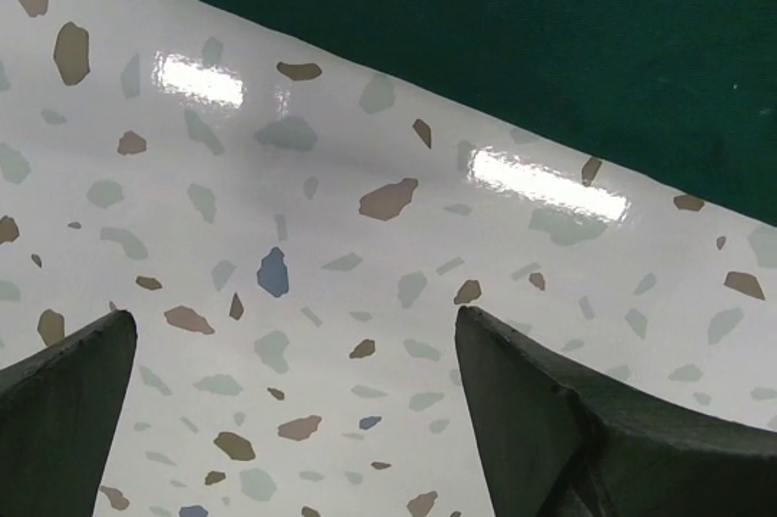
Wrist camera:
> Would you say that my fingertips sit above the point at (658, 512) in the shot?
yes
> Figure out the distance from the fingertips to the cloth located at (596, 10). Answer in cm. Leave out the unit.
12.1
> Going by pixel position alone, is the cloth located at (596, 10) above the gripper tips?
yes
